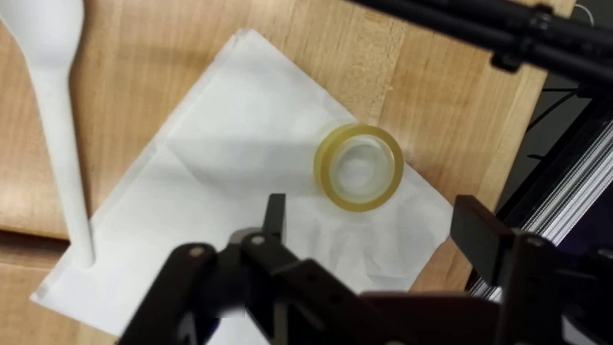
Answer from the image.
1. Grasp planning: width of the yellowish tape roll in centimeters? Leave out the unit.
4.7
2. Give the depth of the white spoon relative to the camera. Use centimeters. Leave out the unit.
14.4
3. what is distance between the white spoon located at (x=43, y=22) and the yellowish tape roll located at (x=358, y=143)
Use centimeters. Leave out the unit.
15.0
